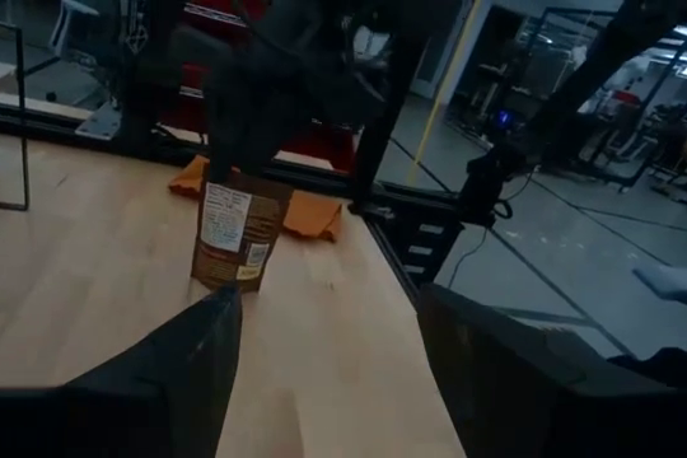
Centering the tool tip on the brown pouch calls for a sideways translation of 5.4 centimeters left.
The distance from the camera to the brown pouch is 36.1 centimeters.
